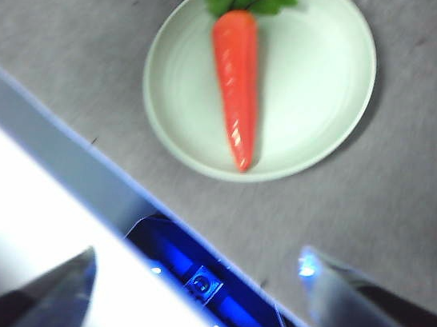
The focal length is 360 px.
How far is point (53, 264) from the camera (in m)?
0.357
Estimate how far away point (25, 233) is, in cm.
36.9
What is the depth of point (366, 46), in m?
0.297
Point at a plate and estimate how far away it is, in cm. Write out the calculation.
Position in the image: (315, 102)
Edge pixels: (142, 89), (372, 89)
Size in pixels = 372 - 142 = 230 px
True size ≈ 20.1 cm
Distance from the camera = focal length × true size / size in pixels = 360 × 20.1 / 230 = 31.5 cm
